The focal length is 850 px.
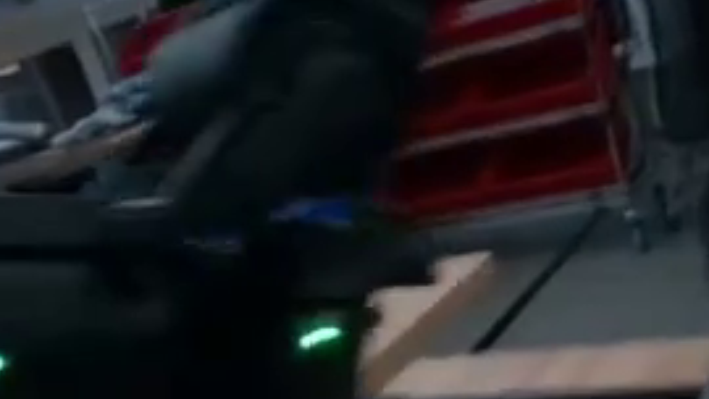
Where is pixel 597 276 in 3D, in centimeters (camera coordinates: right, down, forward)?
(74.1, 23.2, 251.7)

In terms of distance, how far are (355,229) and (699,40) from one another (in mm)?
222

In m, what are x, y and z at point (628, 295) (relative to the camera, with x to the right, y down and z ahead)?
(0.761, 0.262, 2.270)

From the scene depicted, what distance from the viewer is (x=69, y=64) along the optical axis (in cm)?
410.1

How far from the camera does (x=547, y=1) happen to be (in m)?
2.81

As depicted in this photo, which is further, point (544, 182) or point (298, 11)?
point (544, 182)

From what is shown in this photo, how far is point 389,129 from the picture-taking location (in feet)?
0.78

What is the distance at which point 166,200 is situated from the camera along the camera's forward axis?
221mm

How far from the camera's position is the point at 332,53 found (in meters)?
0.23

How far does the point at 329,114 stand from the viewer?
22.5 centimetres

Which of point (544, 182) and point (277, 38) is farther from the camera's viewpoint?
point (544, 182)

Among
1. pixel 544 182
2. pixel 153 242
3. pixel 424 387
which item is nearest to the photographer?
pixel 153 242

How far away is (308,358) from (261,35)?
3.31 inches

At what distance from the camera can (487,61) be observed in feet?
9.59

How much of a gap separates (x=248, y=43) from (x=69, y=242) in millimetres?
65

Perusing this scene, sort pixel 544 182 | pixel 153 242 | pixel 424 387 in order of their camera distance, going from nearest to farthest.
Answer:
1. pixel 153 242
2. pixel 424 387
3. pixel 544 182

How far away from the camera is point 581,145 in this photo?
2.88 meters

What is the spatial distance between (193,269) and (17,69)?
158.46 inches

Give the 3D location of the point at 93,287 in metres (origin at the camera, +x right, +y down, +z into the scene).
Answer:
(-0.060, 0.021, 0.213)

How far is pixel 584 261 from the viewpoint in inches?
106.71

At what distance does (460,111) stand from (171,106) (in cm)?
279.4

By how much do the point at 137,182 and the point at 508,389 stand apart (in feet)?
1.54

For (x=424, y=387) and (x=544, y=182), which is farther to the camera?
(x=544, y=182)
